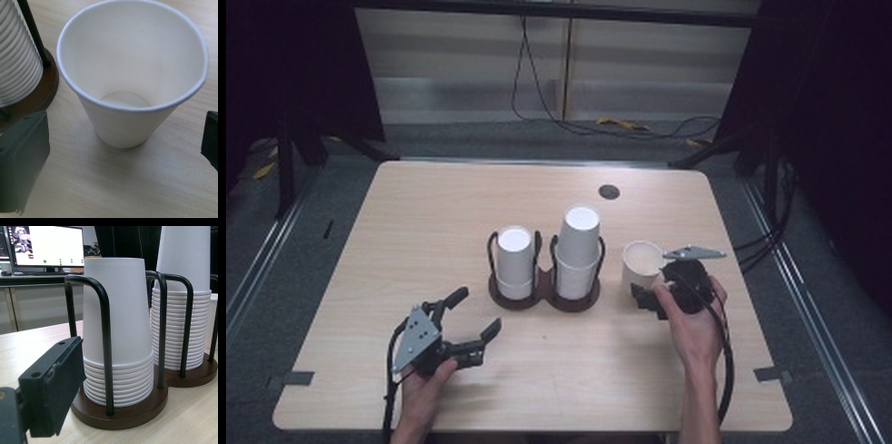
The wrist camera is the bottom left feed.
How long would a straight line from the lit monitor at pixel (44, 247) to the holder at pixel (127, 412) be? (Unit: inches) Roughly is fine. 77 inches.
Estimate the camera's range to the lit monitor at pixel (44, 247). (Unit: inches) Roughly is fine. 72 inches.
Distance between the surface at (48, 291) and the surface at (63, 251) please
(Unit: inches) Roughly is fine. 20 inches.
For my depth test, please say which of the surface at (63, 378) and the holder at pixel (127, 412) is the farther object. The holder at pixel (127, 412).
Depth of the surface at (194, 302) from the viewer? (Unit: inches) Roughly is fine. 8 inches.
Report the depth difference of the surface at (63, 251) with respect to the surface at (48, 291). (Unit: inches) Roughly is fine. 10 inches.
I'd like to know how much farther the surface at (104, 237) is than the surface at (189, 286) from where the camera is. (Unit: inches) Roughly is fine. 41 inches.
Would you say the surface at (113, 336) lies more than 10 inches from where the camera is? Nope.
